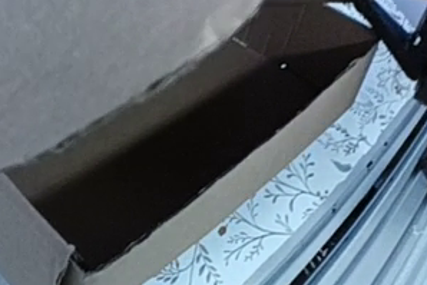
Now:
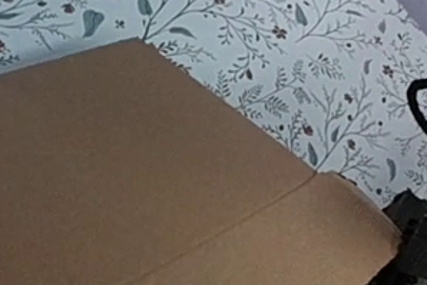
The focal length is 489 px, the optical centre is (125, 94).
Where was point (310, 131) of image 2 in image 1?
hidden
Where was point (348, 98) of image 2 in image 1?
hidden
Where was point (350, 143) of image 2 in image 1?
hidden
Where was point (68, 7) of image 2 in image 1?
out of view
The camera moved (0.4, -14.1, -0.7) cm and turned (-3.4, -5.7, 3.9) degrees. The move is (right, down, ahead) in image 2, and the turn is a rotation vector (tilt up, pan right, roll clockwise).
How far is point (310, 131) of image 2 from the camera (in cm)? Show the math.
Same point in image 1: hidden, so can't triangulate
Depth by eye ≈ 45.5 cm
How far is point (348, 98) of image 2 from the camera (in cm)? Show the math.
Same point in image 1: hidden, so can't triangulate
Depth by eye ≈ 49.5 cm
